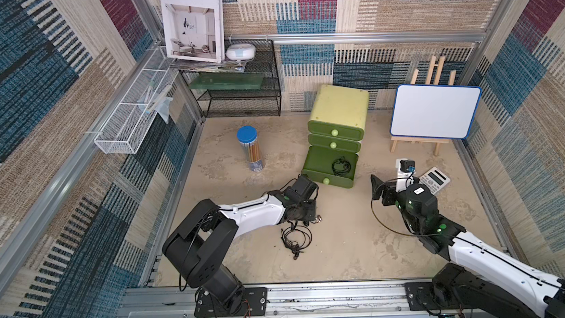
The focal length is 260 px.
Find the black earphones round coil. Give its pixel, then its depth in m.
(340, 166), 1.033 m
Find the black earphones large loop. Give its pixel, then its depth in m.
(333, 163), 1.035 m
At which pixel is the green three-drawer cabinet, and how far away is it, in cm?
(336, 124), 89.5 cm
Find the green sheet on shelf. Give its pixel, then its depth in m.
(201, 82), 1.022 m
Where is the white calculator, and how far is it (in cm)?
(436, 180), 98.2 cm
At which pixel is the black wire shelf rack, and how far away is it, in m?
(254, 91), 1.168 m
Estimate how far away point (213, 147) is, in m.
1.133
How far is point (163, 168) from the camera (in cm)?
97.3
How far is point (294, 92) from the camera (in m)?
1.186
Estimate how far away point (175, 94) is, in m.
1.073
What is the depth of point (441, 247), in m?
0.588
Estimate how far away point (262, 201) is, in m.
0.602
